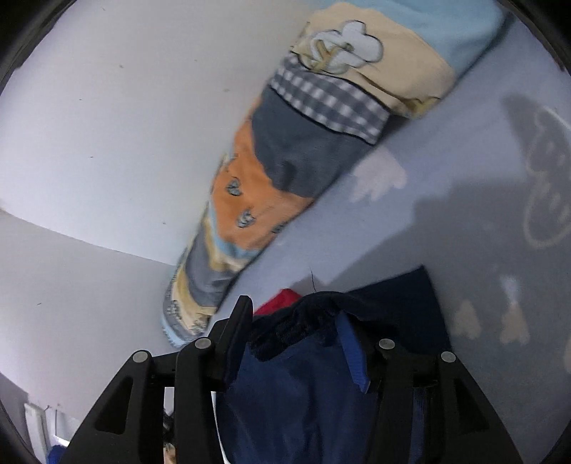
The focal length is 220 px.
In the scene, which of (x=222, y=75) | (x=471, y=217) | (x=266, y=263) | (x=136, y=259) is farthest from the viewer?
(x=136, y=259)

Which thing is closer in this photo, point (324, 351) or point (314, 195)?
point (324, 351)

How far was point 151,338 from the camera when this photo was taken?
34.95 inches

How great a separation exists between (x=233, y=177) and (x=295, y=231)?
14.5cm

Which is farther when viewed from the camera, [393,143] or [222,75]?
[222,75]

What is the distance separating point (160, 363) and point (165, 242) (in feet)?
3.96

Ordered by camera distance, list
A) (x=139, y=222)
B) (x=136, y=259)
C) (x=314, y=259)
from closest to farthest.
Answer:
(x=314, y=259), (x=139, y=222), (x=136, y=259)

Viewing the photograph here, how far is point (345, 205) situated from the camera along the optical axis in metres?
0.28

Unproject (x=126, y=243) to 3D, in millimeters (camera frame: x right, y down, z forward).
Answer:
(-955, 1, 1028)

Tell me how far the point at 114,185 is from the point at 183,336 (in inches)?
29.64

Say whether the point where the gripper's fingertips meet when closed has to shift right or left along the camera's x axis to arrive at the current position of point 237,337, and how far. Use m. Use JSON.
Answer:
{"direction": "left", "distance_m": 0.022}

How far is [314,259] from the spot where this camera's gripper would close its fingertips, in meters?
0.18

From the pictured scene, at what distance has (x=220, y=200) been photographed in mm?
396

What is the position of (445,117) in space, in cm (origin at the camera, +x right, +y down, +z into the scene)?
(16.4, -13.2, 15.8)

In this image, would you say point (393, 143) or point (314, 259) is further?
point (314, 259)

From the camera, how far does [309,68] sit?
7.67 inches

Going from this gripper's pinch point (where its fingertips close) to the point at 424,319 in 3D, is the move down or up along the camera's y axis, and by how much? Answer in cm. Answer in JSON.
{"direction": "down", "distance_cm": 2.4}

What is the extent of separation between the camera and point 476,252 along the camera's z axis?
0.402ft

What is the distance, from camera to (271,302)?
0.33 m

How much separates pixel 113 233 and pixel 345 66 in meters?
1.32

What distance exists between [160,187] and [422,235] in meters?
0.99

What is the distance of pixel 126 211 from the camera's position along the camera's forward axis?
2.862ft

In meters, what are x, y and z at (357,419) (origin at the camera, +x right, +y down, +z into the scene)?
(0.063, 0.164, 0.148)

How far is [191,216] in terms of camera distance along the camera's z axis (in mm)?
986

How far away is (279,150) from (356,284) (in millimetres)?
192

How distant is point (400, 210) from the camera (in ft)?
0.66

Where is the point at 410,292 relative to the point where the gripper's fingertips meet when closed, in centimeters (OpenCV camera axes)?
(10.2, 0.5, 3.4)
